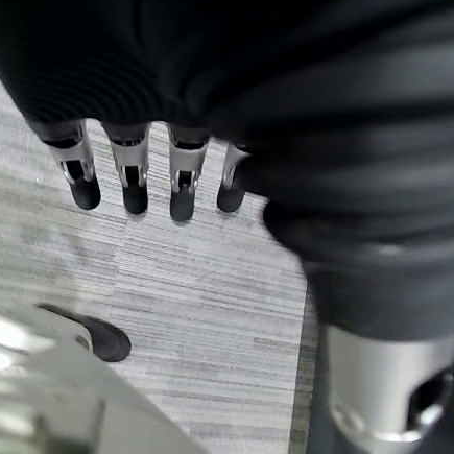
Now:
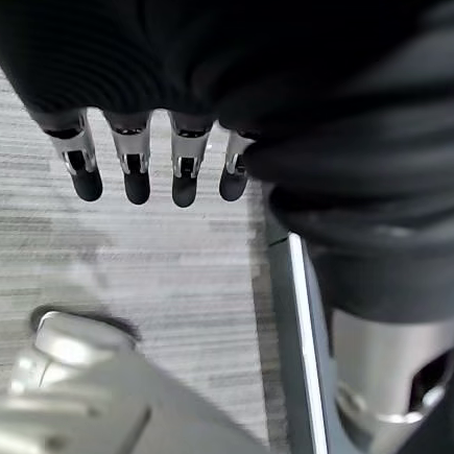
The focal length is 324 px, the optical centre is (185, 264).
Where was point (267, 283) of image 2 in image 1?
hidden
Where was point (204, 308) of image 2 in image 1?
[269, 272]
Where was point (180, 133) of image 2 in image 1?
on the gripper
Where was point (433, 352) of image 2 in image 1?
on the gripper
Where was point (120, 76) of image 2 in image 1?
on the gripper
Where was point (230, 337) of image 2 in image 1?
[285, 303]
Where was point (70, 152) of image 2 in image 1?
on the gripper
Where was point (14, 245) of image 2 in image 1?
hidden
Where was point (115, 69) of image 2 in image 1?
on the gripper
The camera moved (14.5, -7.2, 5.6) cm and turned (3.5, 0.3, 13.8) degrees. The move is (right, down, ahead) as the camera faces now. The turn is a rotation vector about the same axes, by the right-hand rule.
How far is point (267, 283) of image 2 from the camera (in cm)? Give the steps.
In image 1: hidden, so can't triangulate
Estimated depth ≈ 69.6 cm
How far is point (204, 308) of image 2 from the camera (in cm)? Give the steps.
In image 1: (269, 272)
Lens distortion: small
Without the rotation = (269, 272) rotated by (-3.5, -0.3, -13.8) degrees = (269, 272)
Shift in x = 269 − 204 = 65 px
Pixels from centre = 269 − 185 = 84 px
Depth = (focal length × move right − pixels from centre × move ahead) / shift = (324 × 14.5 − 84 × 5.6) / 65 = (4698 − 470.4) / 65 = 4227.6 / 65 = 65.0 cm
